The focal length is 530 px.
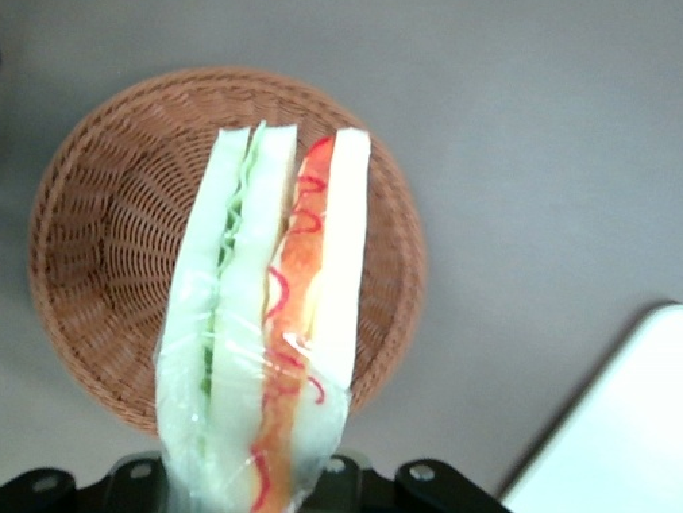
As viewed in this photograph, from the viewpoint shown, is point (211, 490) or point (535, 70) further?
point (535, 70)

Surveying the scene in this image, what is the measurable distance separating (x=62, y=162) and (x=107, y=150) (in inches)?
1.25

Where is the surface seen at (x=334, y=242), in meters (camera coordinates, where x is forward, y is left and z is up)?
(0.129, 0.002, 0.004)

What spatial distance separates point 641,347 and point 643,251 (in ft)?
0.28

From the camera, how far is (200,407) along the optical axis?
11.1cm

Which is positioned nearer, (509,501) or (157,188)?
(157,188)

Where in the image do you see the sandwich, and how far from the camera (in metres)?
(263, 324), 0.116 metres

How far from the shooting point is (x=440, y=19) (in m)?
0.40

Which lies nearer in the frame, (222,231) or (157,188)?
(222,231)

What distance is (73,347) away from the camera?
401mm

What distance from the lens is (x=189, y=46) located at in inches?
15.77

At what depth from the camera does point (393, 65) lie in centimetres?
41.0

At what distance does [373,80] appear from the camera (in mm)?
412

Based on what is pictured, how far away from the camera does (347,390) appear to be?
0.12 metres

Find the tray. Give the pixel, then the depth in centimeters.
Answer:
(636,448), 48.5 centimeters

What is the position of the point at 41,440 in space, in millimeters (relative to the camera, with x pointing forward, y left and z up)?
(467, 277, -170)

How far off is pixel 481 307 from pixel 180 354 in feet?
1.23

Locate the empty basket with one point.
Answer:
(101, 270)

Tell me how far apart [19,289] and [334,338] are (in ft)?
1.38

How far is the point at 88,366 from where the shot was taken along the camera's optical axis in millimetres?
405
